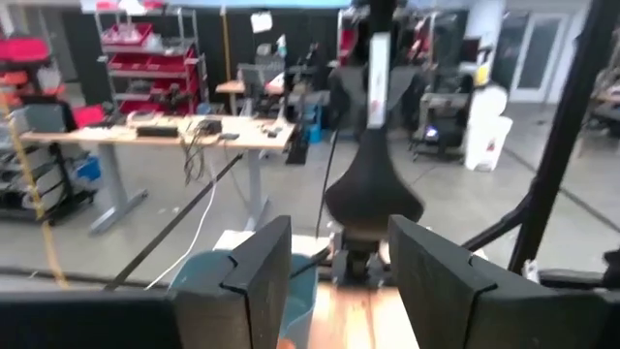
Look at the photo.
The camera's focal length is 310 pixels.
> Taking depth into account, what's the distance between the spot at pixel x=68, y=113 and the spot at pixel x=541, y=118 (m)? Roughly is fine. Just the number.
6.5
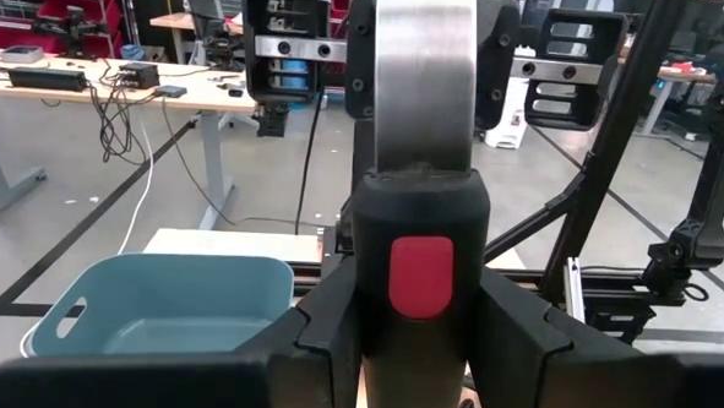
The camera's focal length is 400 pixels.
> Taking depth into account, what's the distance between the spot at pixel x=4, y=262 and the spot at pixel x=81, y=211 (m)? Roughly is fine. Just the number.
0.5
